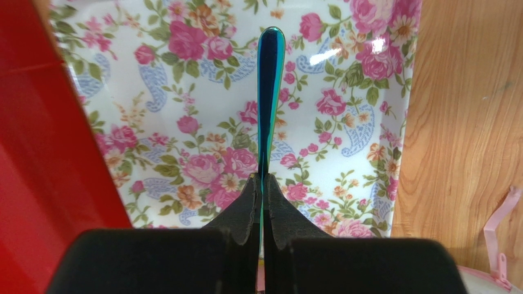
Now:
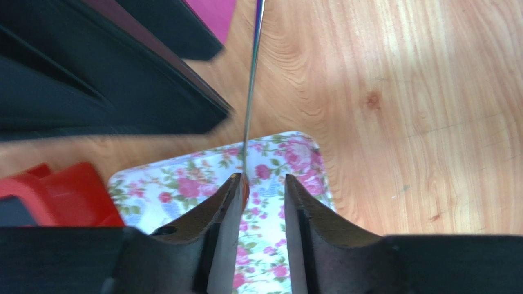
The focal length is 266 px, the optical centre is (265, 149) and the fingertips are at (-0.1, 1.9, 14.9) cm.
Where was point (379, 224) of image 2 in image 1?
[450, 137]
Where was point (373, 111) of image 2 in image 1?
out of view
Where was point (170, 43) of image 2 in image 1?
out of view
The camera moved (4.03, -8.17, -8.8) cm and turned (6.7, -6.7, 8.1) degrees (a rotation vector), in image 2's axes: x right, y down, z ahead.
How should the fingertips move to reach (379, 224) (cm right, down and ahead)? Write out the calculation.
In image 1: (450, 137)
Lens distortion: small
With the camera's turn undone = (450, 137) rotated by (-6.7, 6.7, -8.1) degrees = (498, 138)
Disparity in x = 498 - 379 = 119 px
Pixels from centre = 498 - 265 = 233 px
Depth = (focal length × move right - pixels from centre × move ahead) / disparity = (266 × 4.03 - 233 × (-8.8)) / 119 = (1071.98 - (-2050.4)) / 119 = 3122.38 / 119 = 26.2 cm
Right of the camera = (x - centre x) × depth / focal length = (379 - 265) × 26.2 / 266 = 11.2 cm
Down from the camera = (y - centre y) × depth / focal length = (224 - 149) × 26.2 / 266 = 7.4 cm
Offset = (right, down, depth) - fingertips = (11.2, 7.4, 26.2) - (-0.1, 1.9, 14.9) = (11.3, 5.5, 11.3) cm
Would the fingertips close on that exact spot? no
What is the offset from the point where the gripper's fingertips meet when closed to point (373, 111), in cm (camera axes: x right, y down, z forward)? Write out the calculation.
In image 1: out of view, so can't triangulate
Estimated depth ≈ 22.4 cm
Right of the camera = (x - centre x) × depth / focal length = (373 - 265) × 22.4 / 266 = 9.1 cm
Down from the camera = (y - centre y) × depth / focal length = (111 - 149) × 22.4 / 266 = -3.2 cm
Offset = (right, down, depth) - fingertips = (9.1, -3.2, 22.4) - (-0.1, 1.9, 14.9) = (9.2, -5.1, 7.5) cm
Would the fingertips close on that exact spot? no
